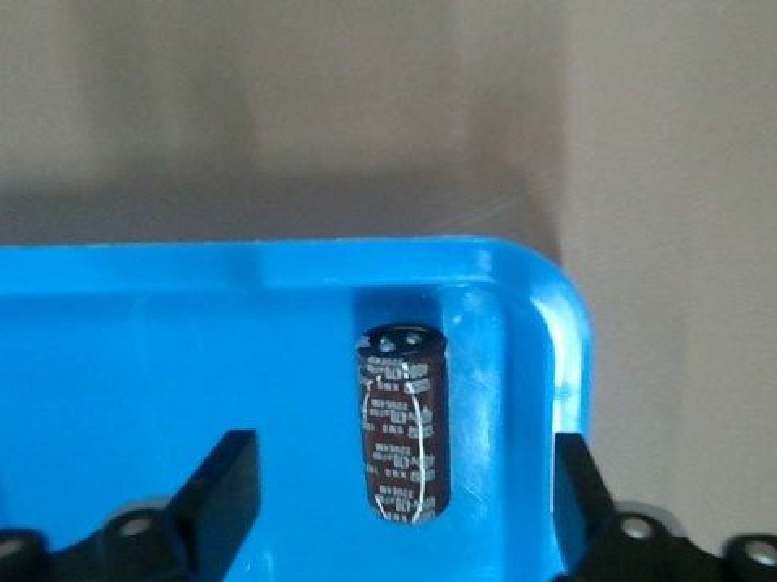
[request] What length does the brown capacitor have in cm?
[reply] ~6.5cm
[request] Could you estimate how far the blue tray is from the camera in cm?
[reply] ~18.2cm
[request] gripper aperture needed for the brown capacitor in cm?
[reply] ~2.8cm
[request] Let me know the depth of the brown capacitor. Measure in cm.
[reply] ~19.9cm
